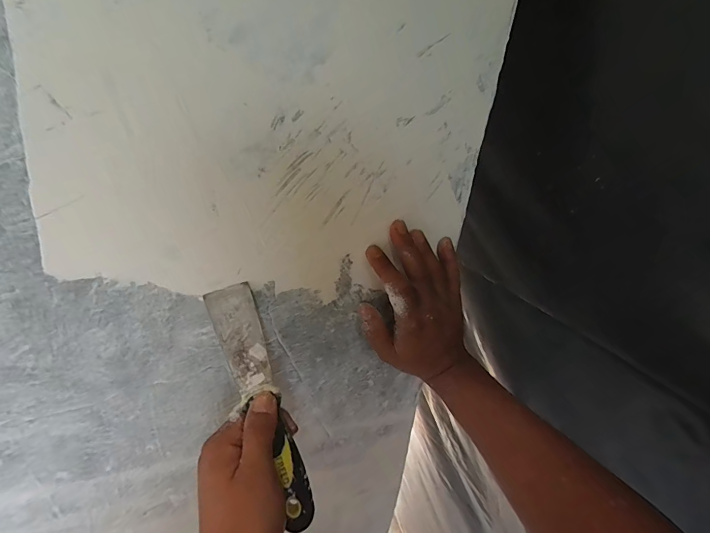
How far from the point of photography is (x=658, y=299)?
33.9 cm

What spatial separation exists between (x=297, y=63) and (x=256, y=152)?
0.068 metres

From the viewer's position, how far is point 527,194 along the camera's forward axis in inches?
16.20

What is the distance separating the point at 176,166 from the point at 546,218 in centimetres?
35.7

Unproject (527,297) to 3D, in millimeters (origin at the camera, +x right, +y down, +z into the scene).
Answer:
(209, 38, 452)

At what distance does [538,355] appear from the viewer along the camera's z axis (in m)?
0.450

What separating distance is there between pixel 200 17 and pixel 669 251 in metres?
0.387

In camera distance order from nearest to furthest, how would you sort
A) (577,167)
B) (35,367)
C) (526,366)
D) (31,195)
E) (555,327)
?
(31,195), (35,367), (577,167), (555,327), (526,366)

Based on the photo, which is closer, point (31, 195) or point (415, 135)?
point (31, 195)

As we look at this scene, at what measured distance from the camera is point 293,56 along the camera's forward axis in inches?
10.30

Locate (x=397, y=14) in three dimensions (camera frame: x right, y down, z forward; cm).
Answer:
(3.0, -17.9, 27.1)

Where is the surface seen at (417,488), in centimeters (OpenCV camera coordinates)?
(17.6, 63.2, 105.5)

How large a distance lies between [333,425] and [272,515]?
18.2cm

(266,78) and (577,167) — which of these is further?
(577,167)

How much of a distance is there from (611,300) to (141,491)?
0.511 metres

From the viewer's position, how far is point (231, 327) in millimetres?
311

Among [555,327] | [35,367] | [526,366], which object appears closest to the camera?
[35,367]

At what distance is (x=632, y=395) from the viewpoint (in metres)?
0.364

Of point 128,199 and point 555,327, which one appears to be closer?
point 128,199

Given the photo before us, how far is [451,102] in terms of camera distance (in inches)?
12.21

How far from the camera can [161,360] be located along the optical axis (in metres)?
0.324

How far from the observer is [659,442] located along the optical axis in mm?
351

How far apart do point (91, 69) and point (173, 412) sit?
28.2 centimetres
